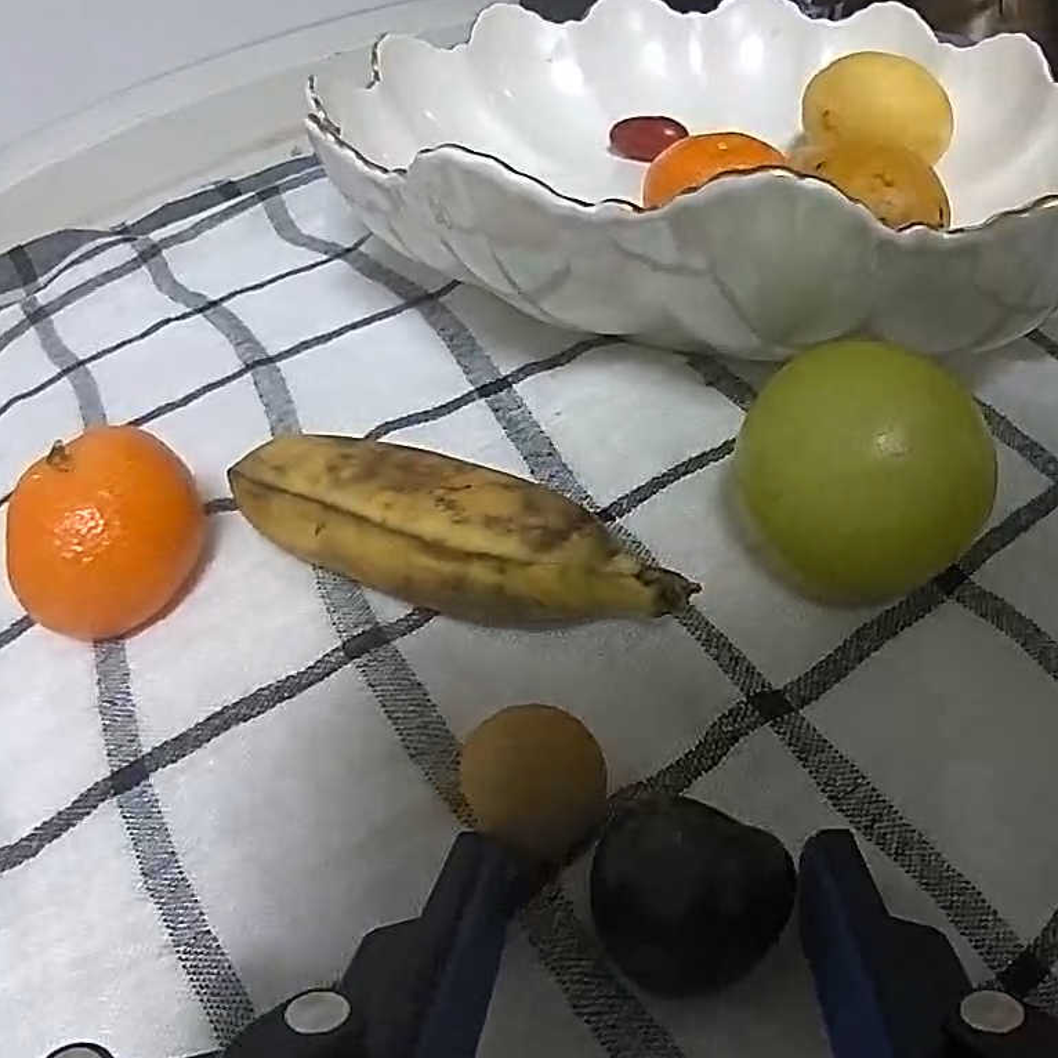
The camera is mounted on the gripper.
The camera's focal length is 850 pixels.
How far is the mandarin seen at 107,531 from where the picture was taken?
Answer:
14.3 centimetres
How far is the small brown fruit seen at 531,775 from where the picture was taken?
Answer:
12.3 centimetres
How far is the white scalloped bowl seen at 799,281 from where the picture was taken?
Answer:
15.7 centimetres
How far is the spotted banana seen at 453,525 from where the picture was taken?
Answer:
14.5 centimetres
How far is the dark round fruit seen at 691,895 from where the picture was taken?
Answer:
10.7 centimetres
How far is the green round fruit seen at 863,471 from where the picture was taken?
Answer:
13.6 centimetres
